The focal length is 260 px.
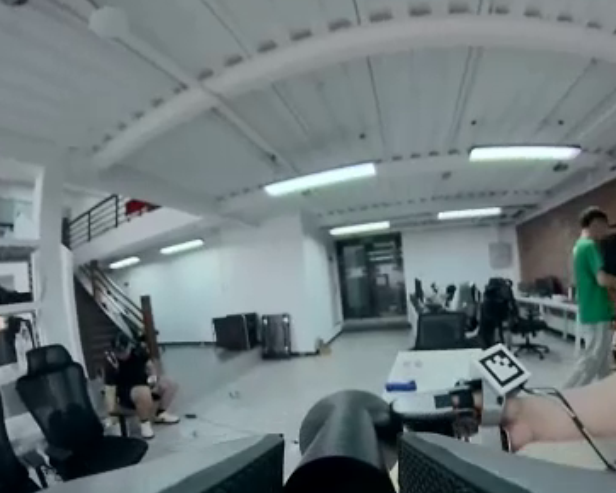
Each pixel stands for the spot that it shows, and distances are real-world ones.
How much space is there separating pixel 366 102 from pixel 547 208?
429.6cm

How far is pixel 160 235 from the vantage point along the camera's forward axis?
4.597 metres

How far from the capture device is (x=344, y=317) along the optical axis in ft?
16.815

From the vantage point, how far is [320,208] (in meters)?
4.982

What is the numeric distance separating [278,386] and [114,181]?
10.337 feet

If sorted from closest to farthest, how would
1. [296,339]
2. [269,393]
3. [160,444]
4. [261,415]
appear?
[160,444]
[261,415]
[269,393]
[296,339]

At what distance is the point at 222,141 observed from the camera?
2.585m

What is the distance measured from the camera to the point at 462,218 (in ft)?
15.722

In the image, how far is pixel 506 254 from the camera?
14.775 ft

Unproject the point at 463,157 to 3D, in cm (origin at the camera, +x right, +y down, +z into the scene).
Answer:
(192.3, -123.1, 295.8)

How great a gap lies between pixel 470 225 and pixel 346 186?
2852mm

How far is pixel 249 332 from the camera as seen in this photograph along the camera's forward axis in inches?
176.94

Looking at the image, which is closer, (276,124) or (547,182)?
(276,124)

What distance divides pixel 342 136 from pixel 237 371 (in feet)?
12.173

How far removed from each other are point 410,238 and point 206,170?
3.874 meters

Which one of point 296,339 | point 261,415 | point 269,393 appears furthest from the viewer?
point 296,339

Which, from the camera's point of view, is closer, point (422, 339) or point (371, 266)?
point (422, 339)

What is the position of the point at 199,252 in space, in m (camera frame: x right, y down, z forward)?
(-2.248, 0.065, 5.269)

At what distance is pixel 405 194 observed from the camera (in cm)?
445.0

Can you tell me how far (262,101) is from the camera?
2090mm

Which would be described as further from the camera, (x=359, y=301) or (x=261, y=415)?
(x=359, y=301)

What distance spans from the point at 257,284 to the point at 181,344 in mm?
2420

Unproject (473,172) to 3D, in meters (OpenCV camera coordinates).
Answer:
(2.412, -1.222, 3.429)
